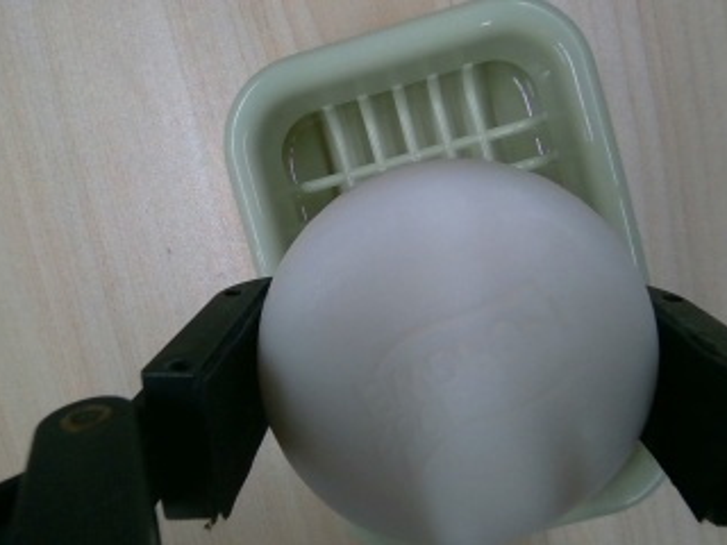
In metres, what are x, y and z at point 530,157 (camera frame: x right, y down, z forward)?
(0.041, -0.028, 0.119)

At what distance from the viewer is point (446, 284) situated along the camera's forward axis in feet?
0.213

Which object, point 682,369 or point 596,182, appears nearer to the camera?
point 682,369

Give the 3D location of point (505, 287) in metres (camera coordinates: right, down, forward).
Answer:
(0.019, 0.002, 0.065)

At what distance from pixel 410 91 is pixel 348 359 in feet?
0.243

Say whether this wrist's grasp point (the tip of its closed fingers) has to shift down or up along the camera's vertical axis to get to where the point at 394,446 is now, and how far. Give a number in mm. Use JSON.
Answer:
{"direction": "down", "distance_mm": 18}

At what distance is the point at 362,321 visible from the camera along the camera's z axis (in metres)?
0.067

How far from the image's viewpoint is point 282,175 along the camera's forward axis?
0.116 m

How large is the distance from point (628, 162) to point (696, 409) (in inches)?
3.54

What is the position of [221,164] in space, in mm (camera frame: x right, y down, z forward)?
(-41, -31, 146)

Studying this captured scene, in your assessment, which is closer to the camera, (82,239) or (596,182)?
(596,182)

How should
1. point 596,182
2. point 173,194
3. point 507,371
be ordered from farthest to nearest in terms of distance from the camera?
point 173,194, point 596,182, point 507,371

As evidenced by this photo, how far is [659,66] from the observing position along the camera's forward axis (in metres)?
0.133

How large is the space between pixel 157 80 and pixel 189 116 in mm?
14

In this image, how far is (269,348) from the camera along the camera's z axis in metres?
0.074

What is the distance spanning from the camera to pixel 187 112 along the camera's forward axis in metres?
0.146

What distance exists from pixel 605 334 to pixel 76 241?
148 millimetres

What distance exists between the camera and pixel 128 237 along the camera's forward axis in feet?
0.495

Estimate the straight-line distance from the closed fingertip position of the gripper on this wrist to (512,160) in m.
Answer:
0.041

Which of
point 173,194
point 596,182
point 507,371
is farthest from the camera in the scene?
point 173,194

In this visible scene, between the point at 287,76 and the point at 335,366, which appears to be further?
the point at 287,76

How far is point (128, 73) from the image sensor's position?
5.75 inches

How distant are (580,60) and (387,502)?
0.313 ft

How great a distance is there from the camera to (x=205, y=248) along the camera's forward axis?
14.9cm

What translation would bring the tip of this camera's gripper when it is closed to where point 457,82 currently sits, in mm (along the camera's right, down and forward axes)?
(6, -51, 2)

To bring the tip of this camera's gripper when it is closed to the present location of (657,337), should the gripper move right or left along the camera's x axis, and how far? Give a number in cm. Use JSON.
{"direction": "right", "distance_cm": 3.0}
